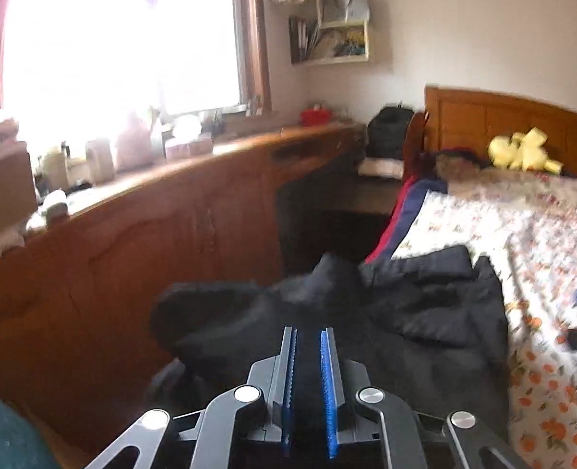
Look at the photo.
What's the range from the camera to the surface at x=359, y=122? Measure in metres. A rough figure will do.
2.1m

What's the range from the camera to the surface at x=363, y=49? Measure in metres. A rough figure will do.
1.7m

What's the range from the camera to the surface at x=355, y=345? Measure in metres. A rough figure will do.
0.2m

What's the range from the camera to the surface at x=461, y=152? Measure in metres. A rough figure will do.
1.6m

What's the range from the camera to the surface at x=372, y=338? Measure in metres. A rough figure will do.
0.2m

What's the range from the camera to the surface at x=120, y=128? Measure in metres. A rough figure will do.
0.8m

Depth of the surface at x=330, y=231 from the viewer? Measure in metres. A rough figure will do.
1.3m

